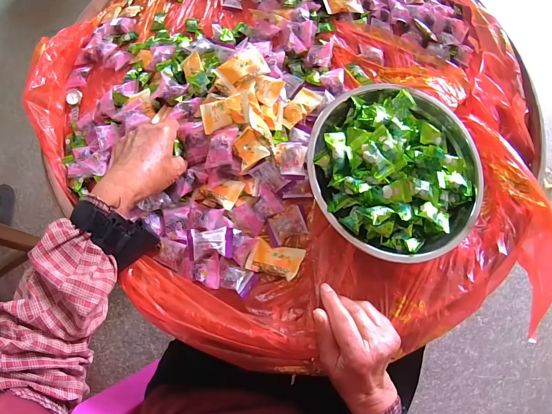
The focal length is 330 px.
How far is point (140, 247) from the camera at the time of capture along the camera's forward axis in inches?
12.88

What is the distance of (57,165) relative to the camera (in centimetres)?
38.8

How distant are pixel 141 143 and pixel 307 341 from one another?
0.884ft

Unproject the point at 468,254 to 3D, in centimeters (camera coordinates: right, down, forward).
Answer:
(23.8, 5.5, 34.6)

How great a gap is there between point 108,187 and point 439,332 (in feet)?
1.29

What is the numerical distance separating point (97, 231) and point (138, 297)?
0.10 meters

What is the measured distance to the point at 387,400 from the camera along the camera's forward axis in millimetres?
291

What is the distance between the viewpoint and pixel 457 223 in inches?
13.26

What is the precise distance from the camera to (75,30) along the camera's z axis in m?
0.44

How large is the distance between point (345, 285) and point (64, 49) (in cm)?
56.6

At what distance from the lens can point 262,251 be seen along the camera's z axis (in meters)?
0.38

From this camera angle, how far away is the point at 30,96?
37.1 centimetres

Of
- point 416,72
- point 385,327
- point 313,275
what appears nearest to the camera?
point 385,327

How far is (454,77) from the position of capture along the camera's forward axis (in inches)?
17.16

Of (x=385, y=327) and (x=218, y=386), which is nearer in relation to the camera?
(x=385, y=327)

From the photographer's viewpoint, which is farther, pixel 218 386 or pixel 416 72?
pixel 416 72

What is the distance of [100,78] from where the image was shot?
457 mm

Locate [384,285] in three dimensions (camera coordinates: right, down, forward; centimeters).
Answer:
(12.5, 8.8, 35.0)

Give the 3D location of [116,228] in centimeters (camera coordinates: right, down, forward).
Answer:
(-14.2, 2.0, 26.7)

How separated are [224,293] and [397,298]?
195 millimetres

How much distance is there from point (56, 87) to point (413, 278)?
1.913 ft

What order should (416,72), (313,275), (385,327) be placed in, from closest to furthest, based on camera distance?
1. (385,327)
2. (313,275)
3. (416,72)

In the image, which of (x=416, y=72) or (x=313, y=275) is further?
(x=416, y=72)
